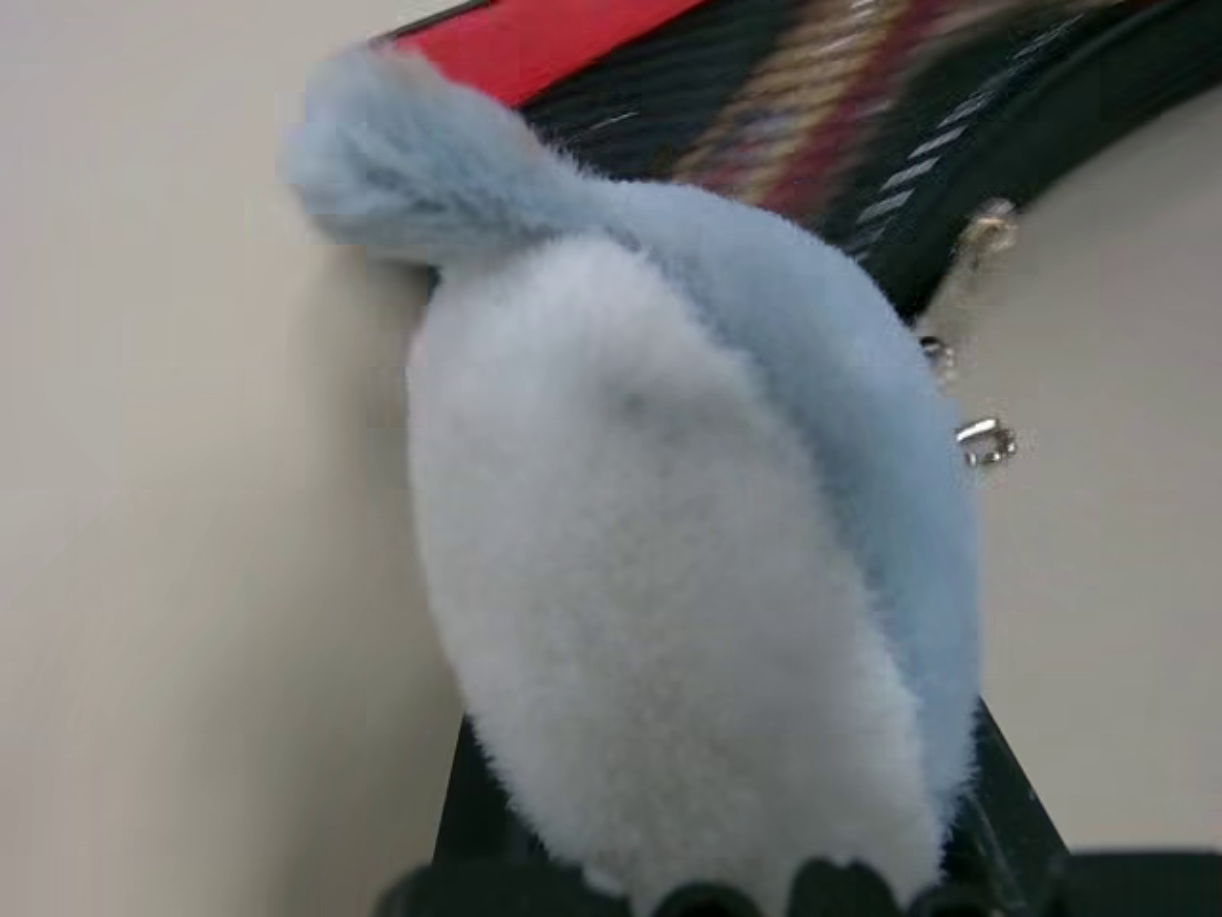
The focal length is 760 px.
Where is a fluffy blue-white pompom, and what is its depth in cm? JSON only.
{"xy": [669, 574], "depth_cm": 6.9}
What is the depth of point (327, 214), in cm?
6.9
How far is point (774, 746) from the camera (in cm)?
6.8
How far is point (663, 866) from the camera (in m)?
0.069
